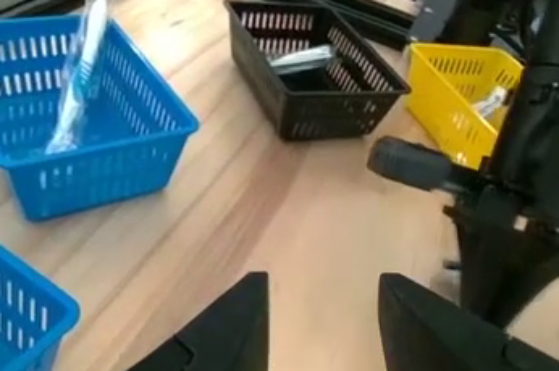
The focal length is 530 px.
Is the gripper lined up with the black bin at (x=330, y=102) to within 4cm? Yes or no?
Yes
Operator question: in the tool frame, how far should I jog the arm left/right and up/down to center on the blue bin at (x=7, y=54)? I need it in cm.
Left: 19.7cm, then up: 3.5cm
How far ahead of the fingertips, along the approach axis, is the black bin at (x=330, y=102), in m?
0.304m
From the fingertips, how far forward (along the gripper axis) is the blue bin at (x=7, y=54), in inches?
10.8in
